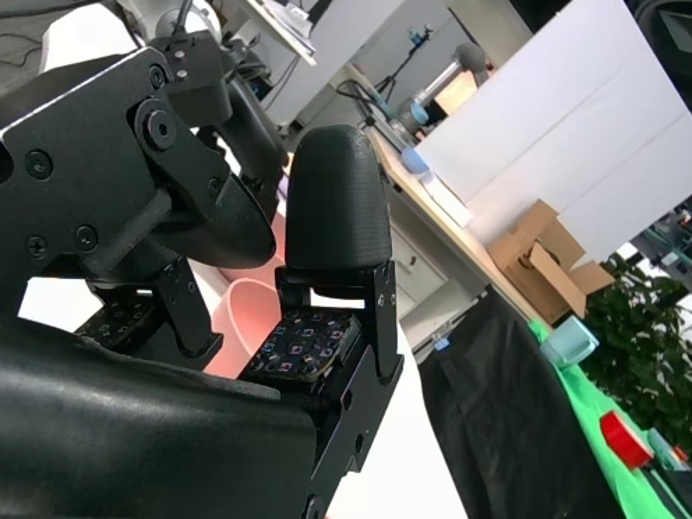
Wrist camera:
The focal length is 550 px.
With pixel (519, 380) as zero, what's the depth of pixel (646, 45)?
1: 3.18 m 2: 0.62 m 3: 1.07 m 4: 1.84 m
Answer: 3
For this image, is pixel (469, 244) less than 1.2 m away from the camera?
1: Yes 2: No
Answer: 2
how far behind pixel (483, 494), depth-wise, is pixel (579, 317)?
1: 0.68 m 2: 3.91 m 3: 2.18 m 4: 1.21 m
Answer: 4
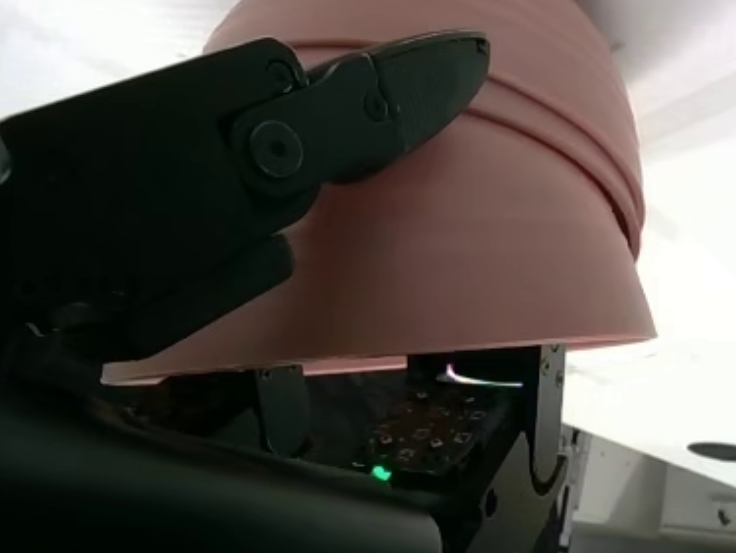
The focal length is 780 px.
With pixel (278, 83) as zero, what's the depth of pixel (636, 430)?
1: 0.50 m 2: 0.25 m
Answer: 1
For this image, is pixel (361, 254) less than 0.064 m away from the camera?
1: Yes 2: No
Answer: 2
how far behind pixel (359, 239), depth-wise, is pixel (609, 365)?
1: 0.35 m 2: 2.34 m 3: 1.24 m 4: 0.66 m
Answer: 1
